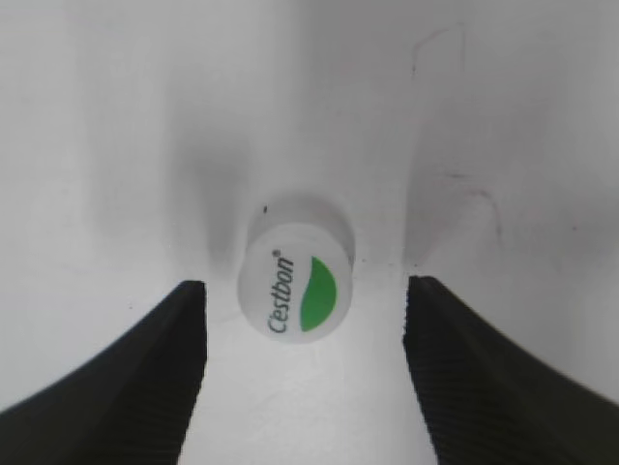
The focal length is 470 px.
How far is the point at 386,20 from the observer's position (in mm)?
113

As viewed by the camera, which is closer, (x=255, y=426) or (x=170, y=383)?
(x=170, y=383)

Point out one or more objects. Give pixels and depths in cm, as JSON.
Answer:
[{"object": "cap", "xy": [295, 277], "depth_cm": 12.5}]

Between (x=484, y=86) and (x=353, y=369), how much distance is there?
87 mm

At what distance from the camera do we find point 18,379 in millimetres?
151

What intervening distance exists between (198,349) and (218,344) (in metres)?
0.03

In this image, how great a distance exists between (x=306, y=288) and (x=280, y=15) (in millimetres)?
68

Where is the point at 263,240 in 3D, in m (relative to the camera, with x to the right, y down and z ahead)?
(-0.013, 0.007, 0.127)

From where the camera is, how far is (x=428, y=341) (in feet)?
0.33

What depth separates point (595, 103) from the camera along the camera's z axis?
4.58 inches

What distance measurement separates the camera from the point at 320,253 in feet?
0.41

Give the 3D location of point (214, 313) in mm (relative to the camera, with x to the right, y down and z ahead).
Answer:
(-29, 29, 140)

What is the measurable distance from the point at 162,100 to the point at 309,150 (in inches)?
1.56

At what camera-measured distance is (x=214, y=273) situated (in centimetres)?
13.6

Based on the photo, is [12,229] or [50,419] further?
[12,229]

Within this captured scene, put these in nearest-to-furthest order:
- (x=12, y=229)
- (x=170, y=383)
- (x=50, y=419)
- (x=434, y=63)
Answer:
(x=50, y=419)
(x=170, y=383)
(x=434, y=63)
(x=12, y=229)

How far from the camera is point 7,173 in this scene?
0.429 feet

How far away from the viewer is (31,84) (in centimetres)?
12.3
